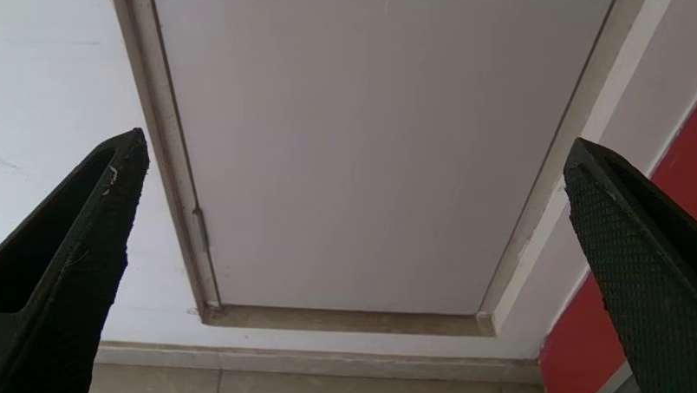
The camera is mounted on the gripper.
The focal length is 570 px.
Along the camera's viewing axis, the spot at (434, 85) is 701 mm out.
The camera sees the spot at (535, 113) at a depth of 739 mm.
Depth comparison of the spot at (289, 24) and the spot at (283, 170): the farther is the spot at (283, 170).
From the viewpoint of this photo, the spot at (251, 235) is 931 mm away.
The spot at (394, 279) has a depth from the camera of 1029 mm.
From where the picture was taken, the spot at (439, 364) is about 1194 mm away.
